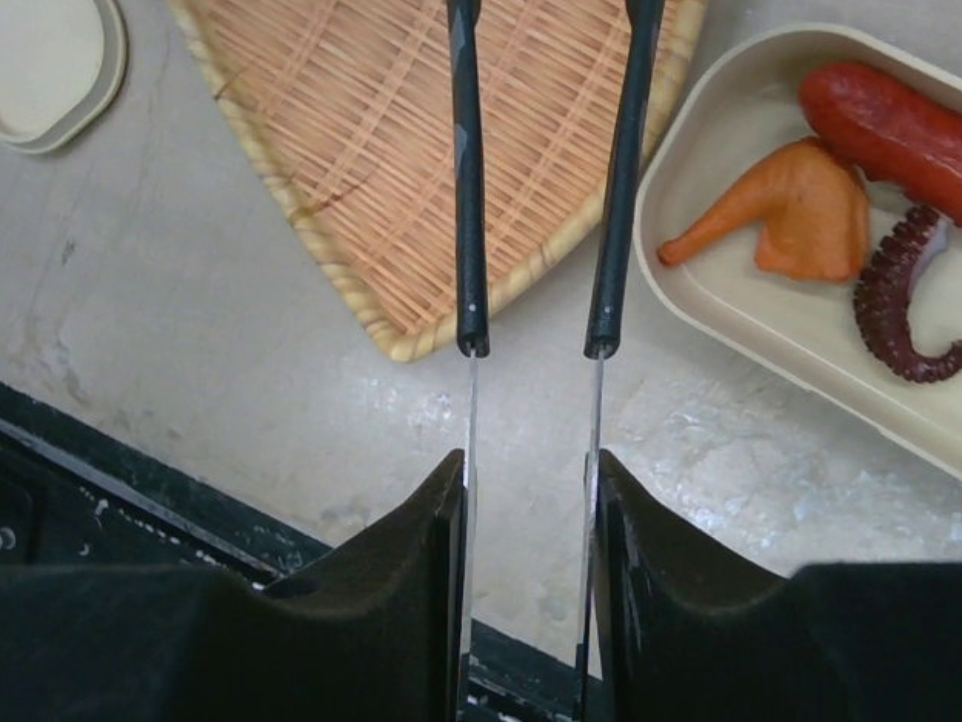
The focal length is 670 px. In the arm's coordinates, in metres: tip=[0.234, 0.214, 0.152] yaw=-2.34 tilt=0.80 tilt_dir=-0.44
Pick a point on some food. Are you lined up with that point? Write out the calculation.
Food: pixel (798, 191)
Spot straight below the gripper: (638, 405)
Offset right in the image: about 0.059 m
Offset up in the image: about 0.080 m
Image right, in the arm's axes = (cos(yaw), sin(yaw)) = (cos(-2.34), sin(-2.34)) = (-0.696, -0.718)
Image up, in the arm's axes = (-sin(yaw), cos(yaw)) = (0.718, -0.696)
Move = offset right * image right + offset up * image up = 0.059 * (-0.696, -0.718) + 0.080 * (0.718, -0.696) = (0.016, -0.098) m
Goal = tip + move = (0.234, 0.214) + (0.016, -0.098) = (0.250, 0.116) m
Length of the move = sqrt(0.016^2 + (-0.098)^2) = 0.099 m
Lined up (within 0.02 m)? 0.099 >= 0.02, so no
